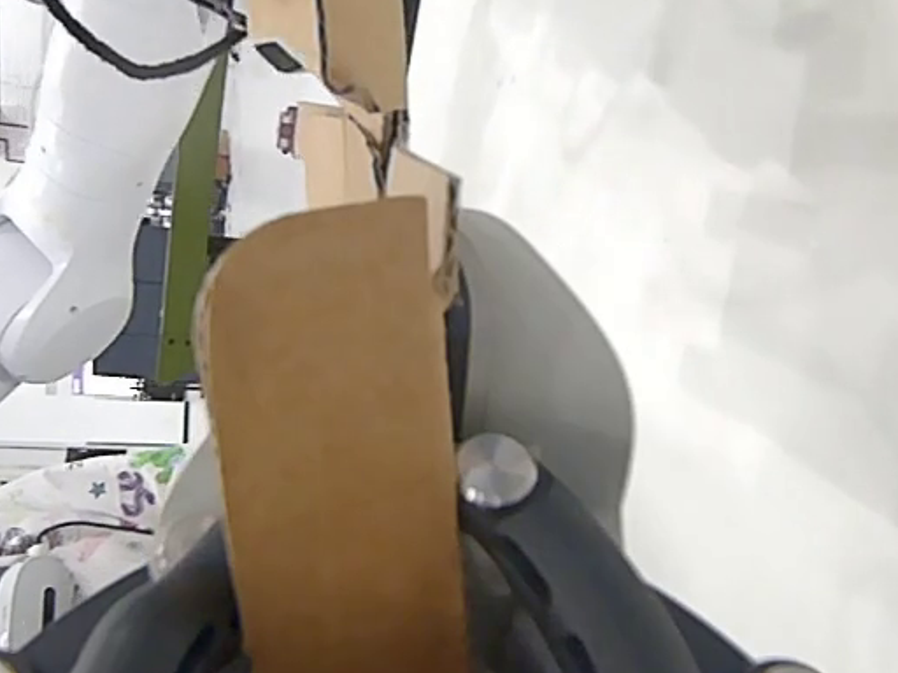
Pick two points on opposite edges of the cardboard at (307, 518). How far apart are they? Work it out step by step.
Physical size ≈ 2.3 cm
Endpoints: (226, 526), (455, 506)
Size in the image = √((455 - 226)² + (526 - 506)²) = 230 px
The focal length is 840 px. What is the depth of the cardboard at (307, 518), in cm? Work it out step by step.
Depth = focal length × physical size / size in the image = 840 × 2.3 / 230 = 8.4 cm
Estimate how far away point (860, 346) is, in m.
0.236
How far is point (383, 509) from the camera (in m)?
0.082
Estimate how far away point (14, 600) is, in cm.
83.4
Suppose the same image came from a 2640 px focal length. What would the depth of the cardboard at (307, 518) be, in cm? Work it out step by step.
Depth = focal length × physical size / size in the image = 2640 × 2.3 / 230 = 26.4 cm
